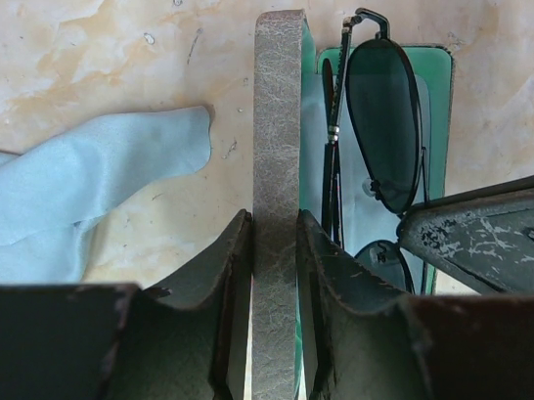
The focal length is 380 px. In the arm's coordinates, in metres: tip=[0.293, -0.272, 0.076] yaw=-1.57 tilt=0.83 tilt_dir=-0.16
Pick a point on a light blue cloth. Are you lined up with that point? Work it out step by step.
Light blue cloth: pixel (29, 208)
Going straight down, the gripper lands at: (275, 219)
Gap right in the picture: about -0.112 m
Gap up in the picture: about -0.001 m
Picture right, in the arm's axes = (cos(yaw), sin(yaw)) = (cos(-1.57), sin(-1.57)) = (0.001, -1.000)
Picture up, in the arm's axes = (-sin(yaw), cos(yaw)) = (1.000, 0.001)
Move = gap right * picture right + gap up * picture up = -0.112 * (0.001, -1.000) + (-0.001) * (1.000, 0.001) = (-0.001, 0.112) m
New position = tip + move = (0.293, -0.272) + (-0.001, 0.112) = (0.292, -0.160) m
Distance to move = sqrt((-0.001)^2 + 0.112^2) = 0.112 m
Lined up (within 0.02 m)? 0.112 >= 0.02, so no
